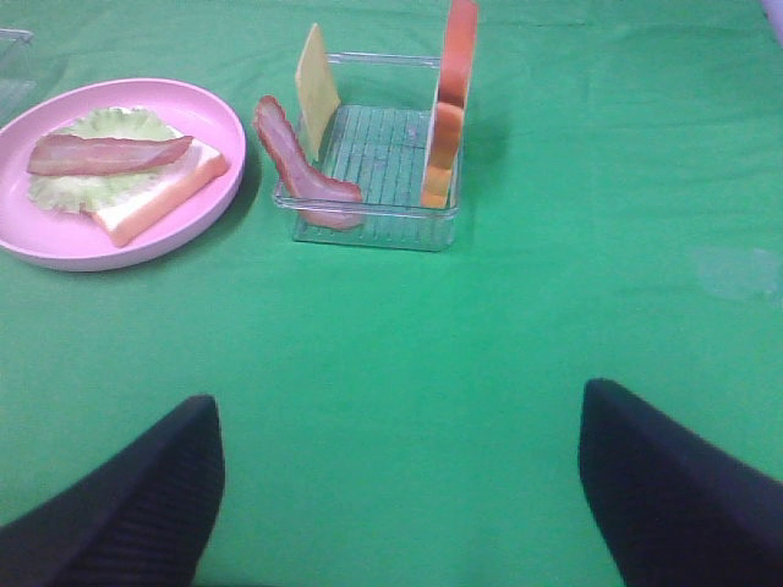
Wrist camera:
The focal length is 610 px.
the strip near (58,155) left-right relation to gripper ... left
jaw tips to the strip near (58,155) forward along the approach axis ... 0.37 m
